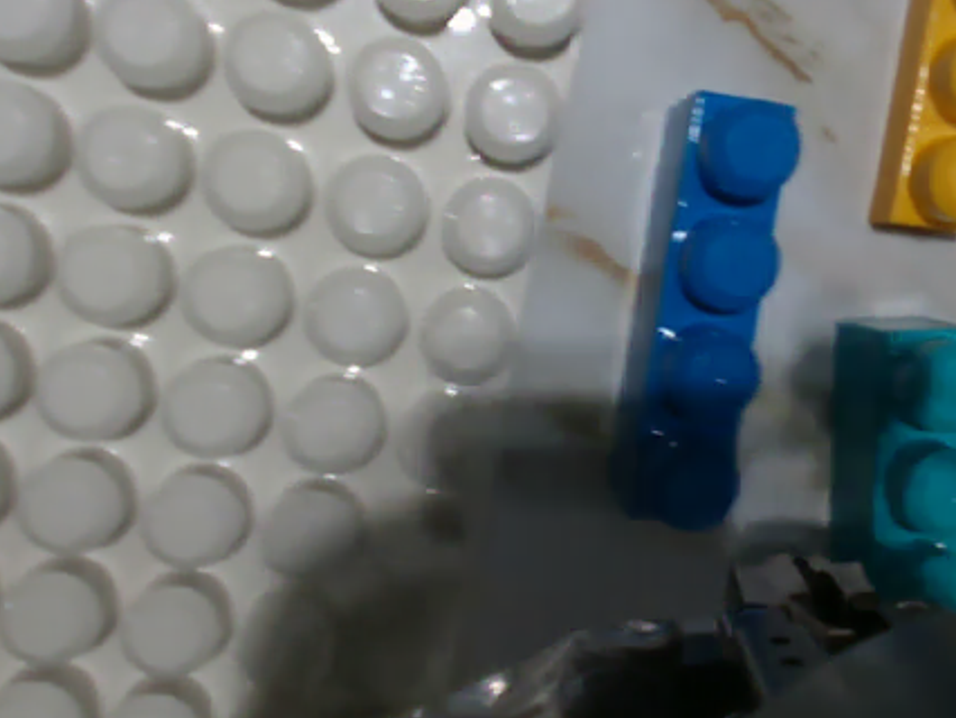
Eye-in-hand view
(1) Work out how far the blue brick at (732, 137) is from the camera's viewpoint. No need to be exact. Spell it out.
Solution: twenty-seven centimetres
(2) Give the true size of the blue brick at (732, 137) along its longest axis. No need to be exact. Spell it out.
Solution: twelve centimetres
